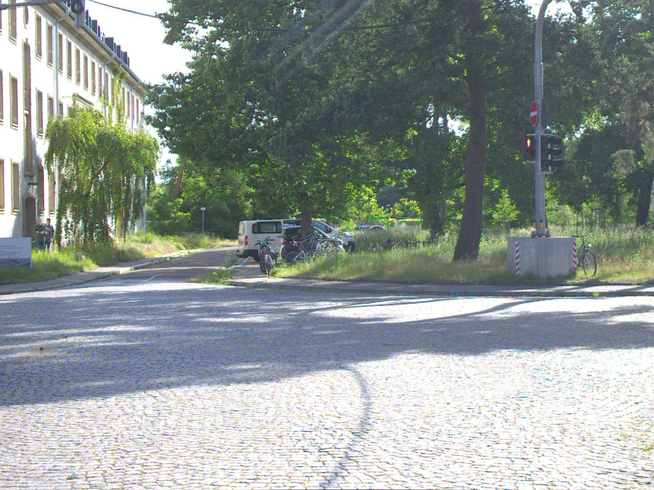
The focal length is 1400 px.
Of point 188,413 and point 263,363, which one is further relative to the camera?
point 263,363

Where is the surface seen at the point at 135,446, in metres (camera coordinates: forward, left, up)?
(9.56, 1.30, -1.36)

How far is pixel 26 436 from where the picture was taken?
10244 millimetres

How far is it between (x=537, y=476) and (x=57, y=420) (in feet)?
13.7

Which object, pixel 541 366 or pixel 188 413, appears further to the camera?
pixel 541 366

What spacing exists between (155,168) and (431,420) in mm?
52192

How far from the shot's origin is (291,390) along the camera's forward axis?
41.8ft

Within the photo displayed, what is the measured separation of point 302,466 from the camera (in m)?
8.79

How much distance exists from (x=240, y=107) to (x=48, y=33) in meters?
15.6

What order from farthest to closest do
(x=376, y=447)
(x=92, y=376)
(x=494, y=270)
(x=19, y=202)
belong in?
(x=19, y=202)
(x=494, y=270)
(x=92, y=376)
(x=376, y=447)

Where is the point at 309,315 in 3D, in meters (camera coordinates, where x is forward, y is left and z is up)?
(23.16, 0.29, -1.16)

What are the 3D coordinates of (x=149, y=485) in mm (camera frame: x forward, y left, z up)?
(8210, 1039, -1397)

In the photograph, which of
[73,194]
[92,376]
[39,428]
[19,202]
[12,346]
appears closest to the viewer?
[39,428]

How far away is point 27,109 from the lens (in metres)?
58.1

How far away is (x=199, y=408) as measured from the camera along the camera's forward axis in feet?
37.9

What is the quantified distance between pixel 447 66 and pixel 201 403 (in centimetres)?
2768

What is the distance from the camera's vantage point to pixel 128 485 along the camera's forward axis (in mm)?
8156

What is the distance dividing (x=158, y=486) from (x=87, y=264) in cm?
4147

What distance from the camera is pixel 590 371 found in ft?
46.8

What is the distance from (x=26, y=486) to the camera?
27.3 feet

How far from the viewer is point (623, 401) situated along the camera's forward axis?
1208 cm

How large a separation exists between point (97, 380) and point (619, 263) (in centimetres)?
2665

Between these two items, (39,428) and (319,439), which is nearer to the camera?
(319,439)
